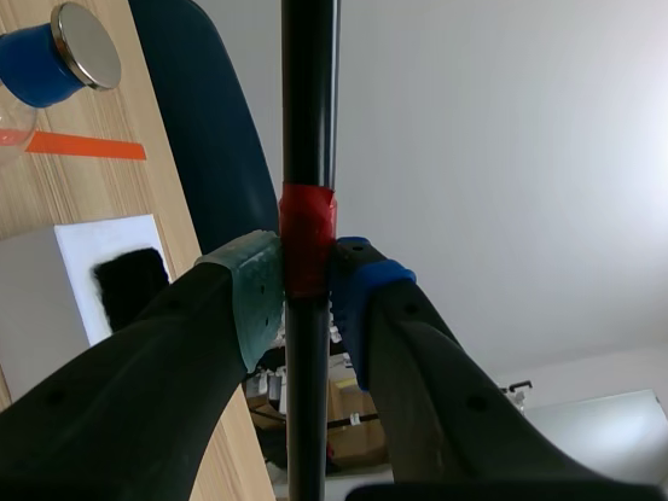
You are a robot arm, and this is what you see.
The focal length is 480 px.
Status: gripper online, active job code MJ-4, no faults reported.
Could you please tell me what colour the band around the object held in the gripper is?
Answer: Red
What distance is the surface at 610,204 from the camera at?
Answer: 69.3 inches
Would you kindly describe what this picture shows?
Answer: A gripper holds a black rod with a coloured band beside a wooden table with a jar and a white box on it, with a dark blue chair and a pale wall behind.
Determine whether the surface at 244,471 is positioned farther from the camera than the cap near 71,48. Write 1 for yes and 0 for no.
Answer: 1
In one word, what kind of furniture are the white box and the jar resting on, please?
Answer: Table
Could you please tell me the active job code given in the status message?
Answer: MJ-4
